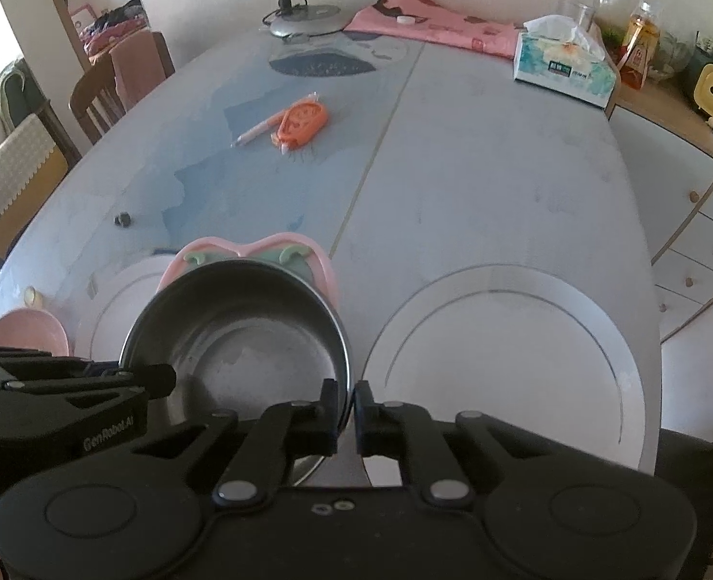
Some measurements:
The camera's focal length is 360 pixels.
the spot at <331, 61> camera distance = 52 centimeters
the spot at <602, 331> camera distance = 22 centimeters
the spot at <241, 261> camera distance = 17 centimeters
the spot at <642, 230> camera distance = 31 centimeters
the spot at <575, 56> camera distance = 39 centimeters
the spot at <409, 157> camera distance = 37 centimeters
